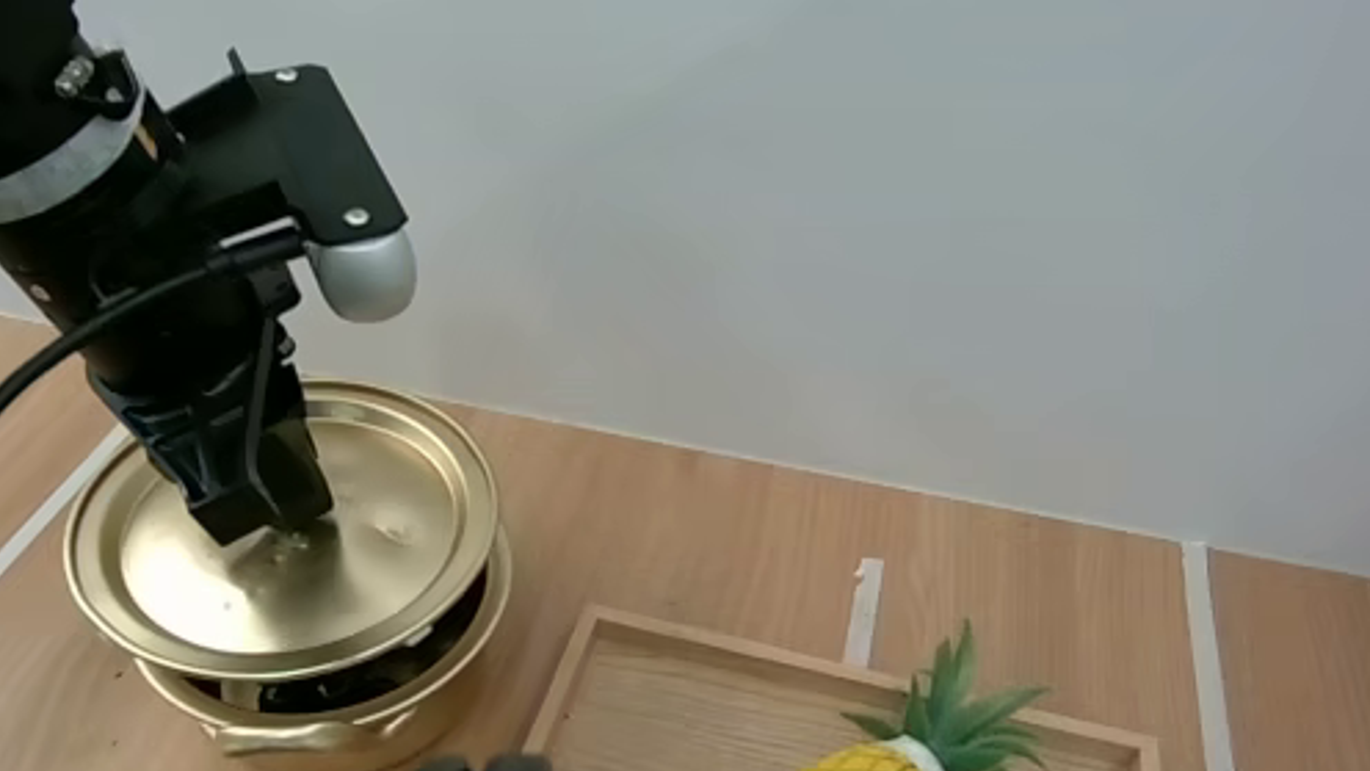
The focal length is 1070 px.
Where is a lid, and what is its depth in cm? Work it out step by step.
Location: (269, 606)
Endpoints: (83, 611), (486, 466)
Apparent size = sqrt((486 - 83)^2 + (611 - 466)^2) = 428 px
True size ≈ 16.8 cm
Depth = focal length * true size / apparent size = 1070 * 16.8 / 428 = 42.0 cm
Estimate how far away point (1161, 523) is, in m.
0.568
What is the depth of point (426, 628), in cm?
41.5
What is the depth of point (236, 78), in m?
0.342
